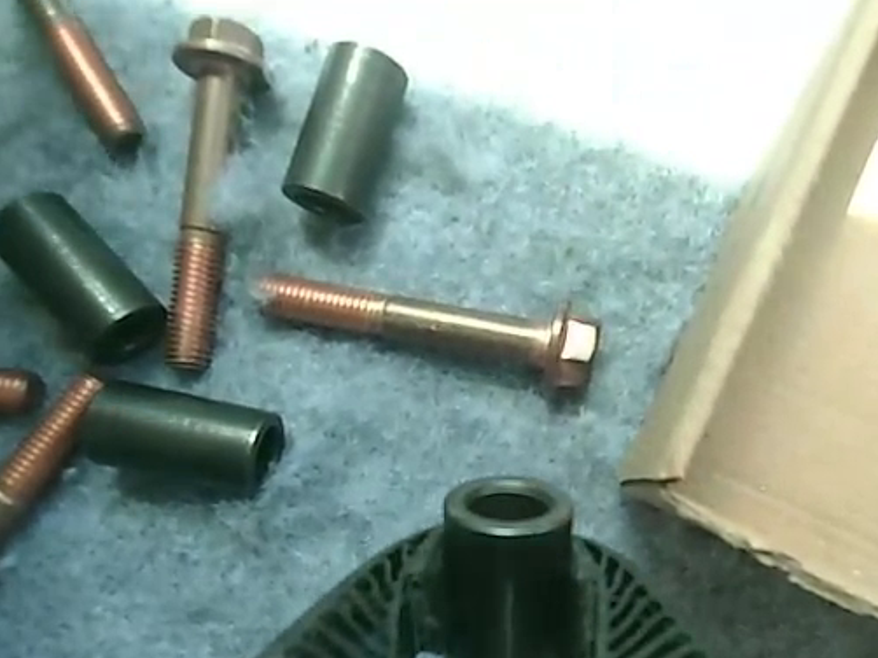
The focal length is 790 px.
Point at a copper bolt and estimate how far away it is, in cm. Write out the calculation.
Location: (560, 345)
Edges: (276, 275), (593, 357)
Span in pixels = √((593 − 276)² + (357 − 275)²) = 327 px
Real span ≈ 7.1 cm
Depth = focal length × real span / span in pixels = 790 × 7.1 / 327 = 17.2 cm
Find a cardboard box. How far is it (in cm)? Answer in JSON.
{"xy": [868, 415], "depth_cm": 17.3}
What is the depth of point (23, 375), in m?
0.167
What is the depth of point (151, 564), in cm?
16.7
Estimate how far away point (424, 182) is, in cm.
17.9
